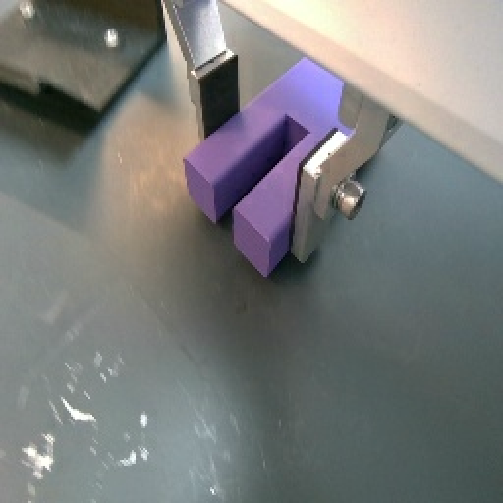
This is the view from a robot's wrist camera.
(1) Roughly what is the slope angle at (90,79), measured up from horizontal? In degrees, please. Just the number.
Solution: 1
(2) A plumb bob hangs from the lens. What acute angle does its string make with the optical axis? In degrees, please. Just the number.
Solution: 35
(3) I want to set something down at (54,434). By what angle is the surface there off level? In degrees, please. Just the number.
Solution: 0
